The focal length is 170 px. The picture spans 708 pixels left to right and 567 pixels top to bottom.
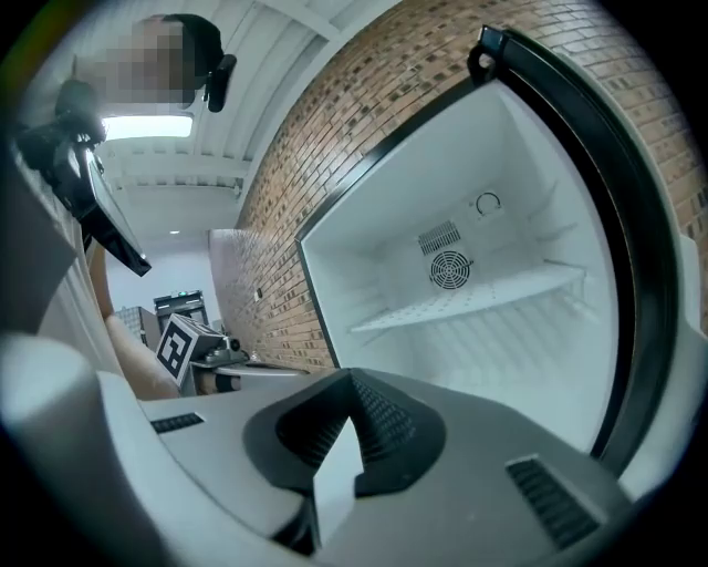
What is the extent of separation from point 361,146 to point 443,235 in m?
0.524

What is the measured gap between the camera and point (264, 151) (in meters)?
1.113

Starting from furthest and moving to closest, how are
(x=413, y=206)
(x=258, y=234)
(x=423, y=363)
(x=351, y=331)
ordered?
(x=258, y=234) → (x=423, y=363) → (x=351, y=331) → (x=413, y=206)

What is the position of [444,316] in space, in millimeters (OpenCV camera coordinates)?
(116, 46, 192)

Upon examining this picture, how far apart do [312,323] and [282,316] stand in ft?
1.302

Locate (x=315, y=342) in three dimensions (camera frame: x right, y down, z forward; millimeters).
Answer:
(-220, 379, 958)

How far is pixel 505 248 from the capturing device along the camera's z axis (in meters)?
0.239

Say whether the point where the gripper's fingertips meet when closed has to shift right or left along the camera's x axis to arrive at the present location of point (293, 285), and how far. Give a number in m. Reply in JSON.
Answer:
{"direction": "left", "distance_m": 0.364}

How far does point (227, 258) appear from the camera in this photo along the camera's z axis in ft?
7.713

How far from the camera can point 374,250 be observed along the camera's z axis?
422 mm

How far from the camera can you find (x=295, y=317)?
1070mm

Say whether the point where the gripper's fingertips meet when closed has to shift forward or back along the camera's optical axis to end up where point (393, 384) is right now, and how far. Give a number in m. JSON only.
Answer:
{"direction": "back", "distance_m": 0.032}

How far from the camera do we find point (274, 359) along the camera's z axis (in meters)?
1.536

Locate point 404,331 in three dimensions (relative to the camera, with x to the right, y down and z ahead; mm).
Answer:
(135, 134, 412)

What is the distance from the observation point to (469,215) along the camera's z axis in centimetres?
27.4

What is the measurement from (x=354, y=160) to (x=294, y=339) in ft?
3.781

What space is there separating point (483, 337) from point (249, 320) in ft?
7.723

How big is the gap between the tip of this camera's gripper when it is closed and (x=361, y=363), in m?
0.239

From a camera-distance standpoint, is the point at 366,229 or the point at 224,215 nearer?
the point at 366,229

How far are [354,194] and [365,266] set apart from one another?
209mm

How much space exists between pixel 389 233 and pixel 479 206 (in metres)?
0.193

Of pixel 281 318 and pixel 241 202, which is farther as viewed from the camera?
pixel 241 202

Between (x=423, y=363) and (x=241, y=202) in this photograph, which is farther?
(x=241, y=202)

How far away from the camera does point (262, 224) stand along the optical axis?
1.236 metres

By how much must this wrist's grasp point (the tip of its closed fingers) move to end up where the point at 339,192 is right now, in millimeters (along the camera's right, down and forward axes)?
(-12, -180, 117)

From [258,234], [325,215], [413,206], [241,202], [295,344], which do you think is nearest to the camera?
[325,215]

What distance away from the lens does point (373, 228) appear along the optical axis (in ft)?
1.070
